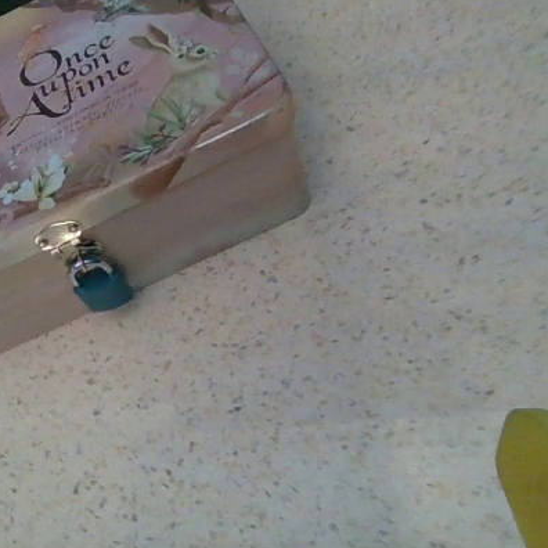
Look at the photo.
Does reaching the box at (x=96, y=141) mean moving the hand left or right?
Left
How far does the arm still need to advance before the fingertips are even with the box at (x=96, y=141)?
Approx. 18.0 cm
